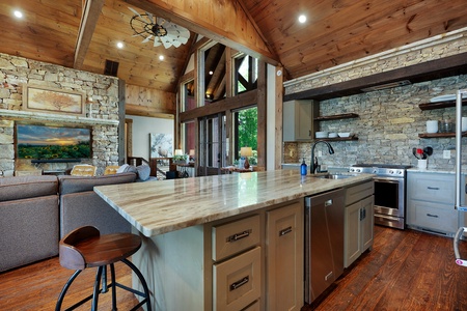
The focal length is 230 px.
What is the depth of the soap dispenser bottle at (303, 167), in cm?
260.9
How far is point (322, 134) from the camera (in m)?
4.691
